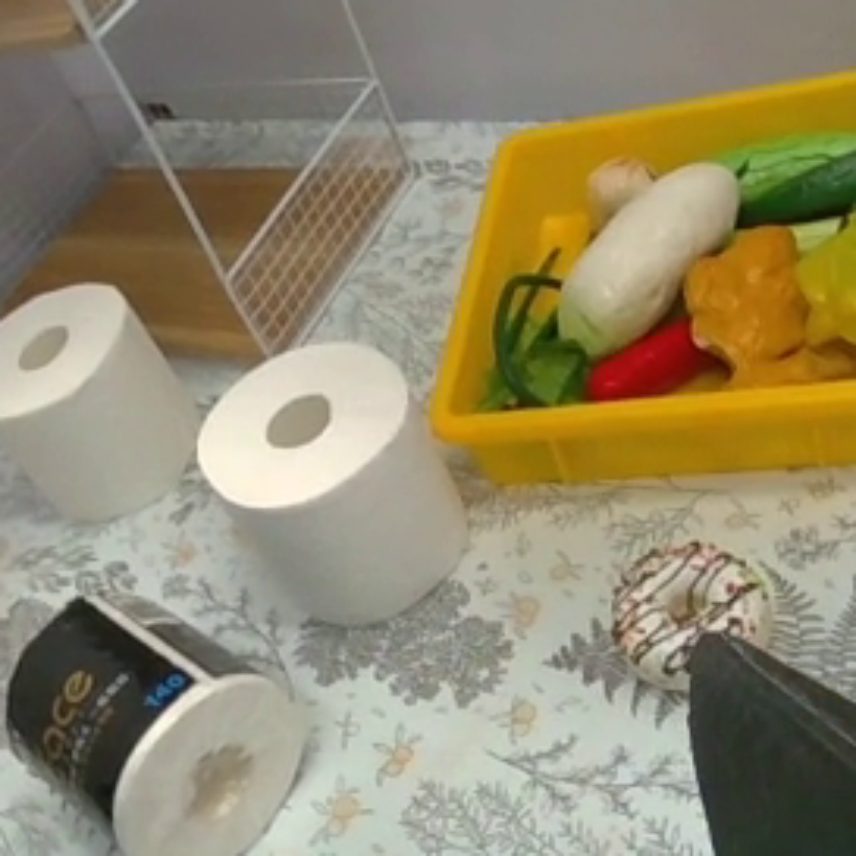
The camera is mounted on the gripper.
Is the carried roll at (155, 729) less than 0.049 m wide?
no
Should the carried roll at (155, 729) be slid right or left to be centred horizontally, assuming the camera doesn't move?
right
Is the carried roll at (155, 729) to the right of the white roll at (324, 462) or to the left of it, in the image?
left
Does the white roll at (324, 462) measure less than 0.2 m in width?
yes
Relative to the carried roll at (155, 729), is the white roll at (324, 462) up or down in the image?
up
